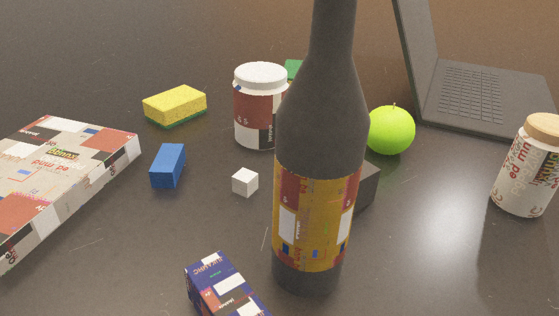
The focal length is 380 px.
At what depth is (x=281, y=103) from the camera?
0.973 ft

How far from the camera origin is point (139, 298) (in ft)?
1.221

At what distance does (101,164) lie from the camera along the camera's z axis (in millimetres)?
497

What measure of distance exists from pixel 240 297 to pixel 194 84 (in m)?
0.561

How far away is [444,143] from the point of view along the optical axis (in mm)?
631

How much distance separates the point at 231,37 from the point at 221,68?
22.6 cm

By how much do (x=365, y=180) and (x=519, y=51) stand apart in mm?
861

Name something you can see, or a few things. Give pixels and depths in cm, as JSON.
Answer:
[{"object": "sponge", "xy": [175, 106], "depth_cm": 63.1}, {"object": "block", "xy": [244, 182], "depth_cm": 48.8}, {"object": "laptop", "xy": [464, 84], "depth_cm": 80.5}, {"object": "jar", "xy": [258, 103], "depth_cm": 54.2}]

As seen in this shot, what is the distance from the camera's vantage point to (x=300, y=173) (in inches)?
11.63

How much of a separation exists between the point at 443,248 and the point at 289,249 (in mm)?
204

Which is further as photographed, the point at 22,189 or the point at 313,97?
the point at 22,189

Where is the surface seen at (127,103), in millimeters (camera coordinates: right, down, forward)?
(-285, -102, 711)

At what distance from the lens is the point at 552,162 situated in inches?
16.97

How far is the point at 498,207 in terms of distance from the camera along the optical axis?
0.502m

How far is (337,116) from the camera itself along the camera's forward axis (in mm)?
270

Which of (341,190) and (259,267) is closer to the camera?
(341,190)

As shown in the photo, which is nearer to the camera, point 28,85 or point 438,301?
point 438,301

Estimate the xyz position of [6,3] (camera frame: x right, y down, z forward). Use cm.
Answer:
(-92.5, -52.4, 128.4)
